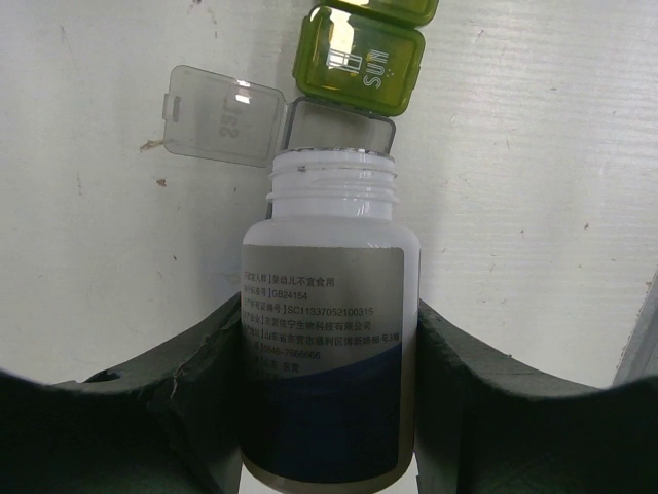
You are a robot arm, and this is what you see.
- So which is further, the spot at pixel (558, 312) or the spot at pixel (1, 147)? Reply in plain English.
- The spot at pixel (558, 312) is deeper.
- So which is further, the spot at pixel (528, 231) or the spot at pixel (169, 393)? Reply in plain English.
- The spot at pixel (528, 231) is deeper.
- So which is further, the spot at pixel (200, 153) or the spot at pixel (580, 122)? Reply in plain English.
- The spot at pixel (580, 122) is deeper.
